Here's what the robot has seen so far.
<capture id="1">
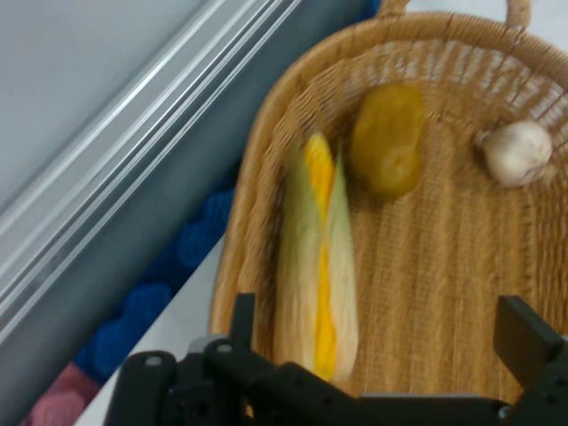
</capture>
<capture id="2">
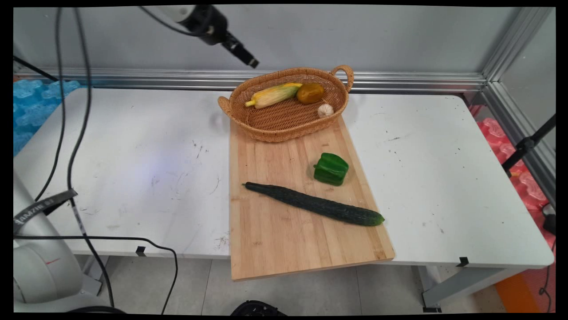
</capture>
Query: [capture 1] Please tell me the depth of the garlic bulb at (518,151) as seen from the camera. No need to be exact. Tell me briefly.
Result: About 16 inches from the camera.
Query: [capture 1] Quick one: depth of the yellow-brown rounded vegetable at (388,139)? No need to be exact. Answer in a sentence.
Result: The camera is 16 inches from the yellow-brown rounded vegetable at (388,139).
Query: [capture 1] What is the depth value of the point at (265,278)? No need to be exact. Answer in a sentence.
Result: I'd estimate 15 inches.
